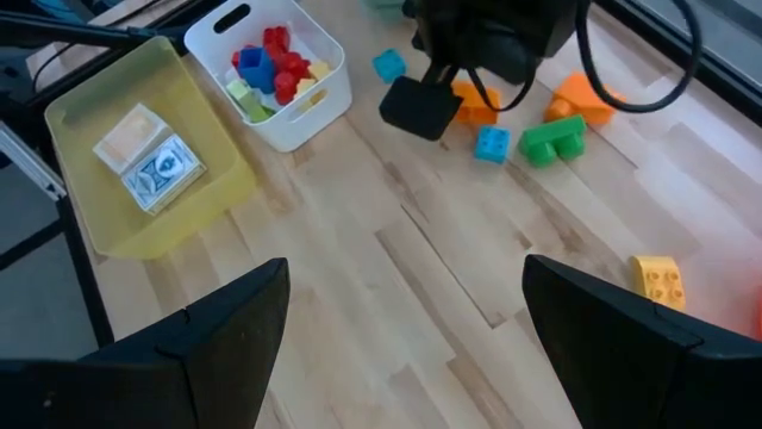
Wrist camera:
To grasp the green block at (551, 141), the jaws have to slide right.
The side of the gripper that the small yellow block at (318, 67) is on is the left.
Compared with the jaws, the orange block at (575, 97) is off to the right.
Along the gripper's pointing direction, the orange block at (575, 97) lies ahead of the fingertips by 34.3 cm.
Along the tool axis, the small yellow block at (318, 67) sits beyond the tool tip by 42.7 cm.
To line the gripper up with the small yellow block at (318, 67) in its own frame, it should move 8.8 cm to the left and 5.4 cm up.
